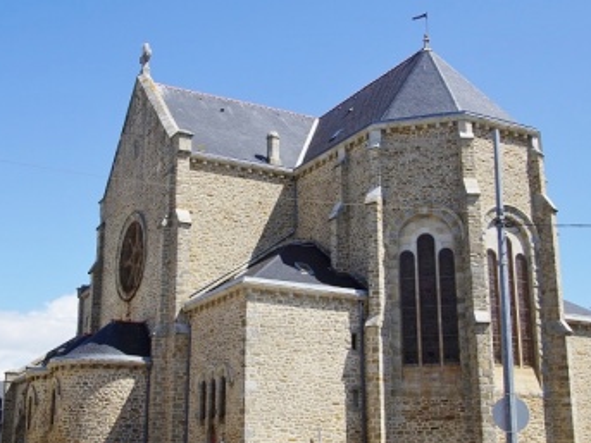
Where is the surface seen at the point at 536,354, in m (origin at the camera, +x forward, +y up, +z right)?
(25.98, -4.01, 7.28)

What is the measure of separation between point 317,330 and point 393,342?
2.35 meters

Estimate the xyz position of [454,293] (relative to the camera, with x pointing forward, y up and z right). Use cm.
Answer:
(2581, -218, 478)

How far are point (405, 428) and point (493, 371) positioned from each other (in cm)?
301

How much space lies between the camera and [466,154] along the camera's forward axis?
26.3 meters

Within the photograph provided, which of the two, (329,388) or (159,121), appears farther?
(159,121)

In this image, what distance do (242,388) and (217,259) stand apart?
706 cm

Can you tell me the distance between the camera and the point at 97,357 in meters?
27.7

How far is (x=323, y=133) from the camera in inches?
1384

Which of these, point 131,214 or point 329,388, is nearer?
point 329,388

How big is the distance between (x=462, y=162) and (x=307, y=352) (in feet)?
24.7

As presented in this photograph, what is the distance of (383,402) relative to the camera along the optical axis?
24.7 m

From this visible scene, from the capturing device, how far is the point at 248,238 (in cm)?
3082

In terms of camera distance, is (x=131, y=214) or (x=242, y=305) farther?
(x=131, y=214)

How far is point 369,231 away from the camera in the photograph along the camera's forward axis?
26.3 metres

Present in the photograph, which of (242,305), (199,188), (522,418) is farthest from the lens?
(199,188)

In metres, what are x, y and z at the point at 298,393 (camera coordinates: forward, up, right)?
(24.53, -4.97, 0.09)

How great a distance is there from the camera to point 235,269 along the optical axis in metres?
30.1

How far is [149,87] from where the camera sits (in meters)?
33.6

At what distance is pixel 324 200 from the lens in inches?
1184

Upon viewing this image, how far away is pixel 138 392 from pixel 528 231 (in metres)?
13.7

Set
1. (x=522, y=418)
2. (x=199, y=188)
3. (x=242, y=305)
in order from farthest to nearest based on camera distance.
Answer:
(x=199, y=188) → (x=242, y=305) → (x=522, y=418)

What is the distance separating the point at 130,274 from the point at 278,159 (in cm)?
744
